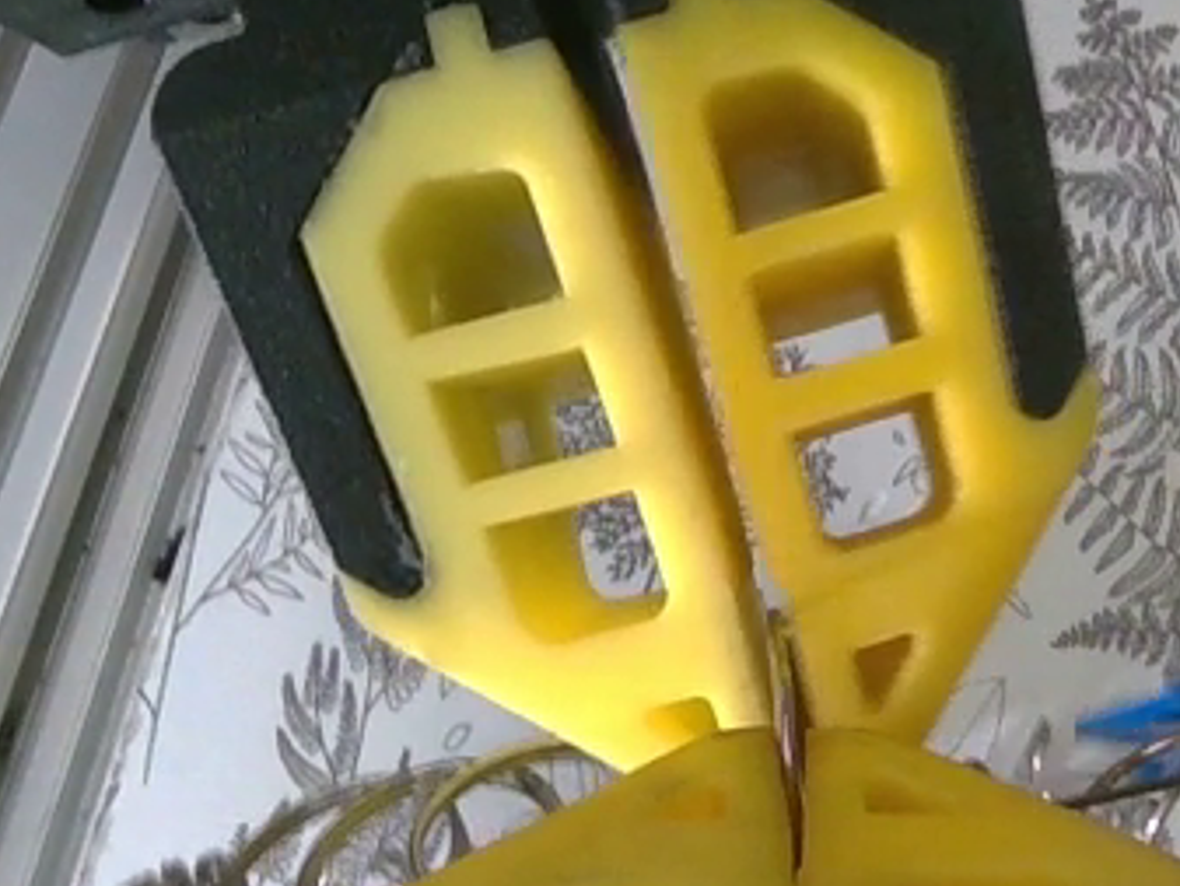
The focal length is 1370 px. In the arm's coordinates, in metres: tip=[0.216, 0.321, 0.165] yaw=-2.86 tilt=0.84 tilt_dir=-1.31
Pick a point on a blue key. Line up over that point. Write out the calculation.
Blue key: at (1160, 709)
Where the gripper would land: (767, 835)
Gap right in the image ≈ 0.070 m
Gap up in the image ≈ 0.019 m
Image right, in the arm's axes = (cos(yaw), sin(yaw)) = (cos(-2.86), sin(-2.86)) = (-0.961, -0.278)
Image up, in the arm's axes = (-sin(yaw), cos(yaw)) = (0.278, -0.961)
Move = gap right × image right + gap up × image up = 0.070 × (-0.961, -0.278) + 0.019 × (0.278, -0.961) = (-0.062, -0.038) m
New position = tip + move = (0.216, 0.321) + (-0.062, -0.038) = (0.154, 0.283) m
Distance to move = √((-0.062)² + (-0.038)²) = 0.073 m
Lined up before the move (within 0.02 m)? 0.073 ≥ 0.02, so no
